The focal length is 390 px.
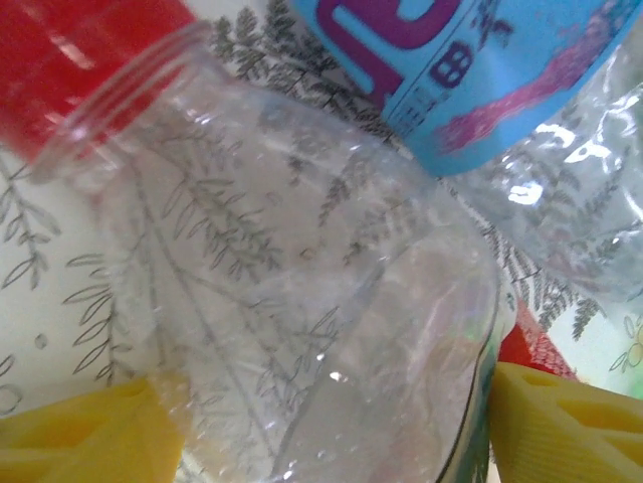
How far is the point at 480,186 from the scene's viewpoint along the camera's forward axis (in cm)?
11.8

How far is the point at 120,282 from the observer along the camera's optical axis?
86mm

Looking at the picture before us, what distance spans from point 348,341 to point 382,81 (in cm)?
7.1

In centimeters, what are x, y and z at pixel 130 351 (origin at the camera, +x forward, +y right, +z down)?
(8.9, -4.5, 2.5)

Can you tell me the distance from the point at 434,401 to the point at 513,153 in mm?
79

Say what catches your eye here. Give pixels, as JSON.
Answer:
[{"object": "clear crushed bottle", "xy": [301, 302]}]

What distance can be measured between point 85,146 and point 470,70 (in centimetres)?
7.5

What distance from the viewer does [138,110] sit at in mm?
83

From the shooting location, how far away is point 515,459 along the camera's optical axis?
74 millimetres

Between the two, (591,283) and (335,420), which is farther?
(591,283)

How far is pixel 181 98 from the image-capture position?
86mm

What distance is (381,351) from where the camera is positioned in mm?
103

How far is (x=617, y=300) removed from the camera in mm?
148

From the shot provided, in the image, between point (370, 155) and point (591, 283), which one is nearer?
point (370, 155)

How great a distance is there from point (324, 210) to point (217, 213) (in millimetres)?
27

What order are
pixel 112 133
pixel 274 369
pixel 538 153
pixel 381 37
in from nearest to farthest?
1. pixel 381 37
2. pixel 112 133
3. pixel 274 369
4. pixel 538 153

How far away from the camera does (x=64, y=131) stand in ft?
0.257

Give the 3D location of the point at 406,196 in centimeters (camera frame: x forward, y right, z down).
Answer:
(10.9, 2.3, -1.3)
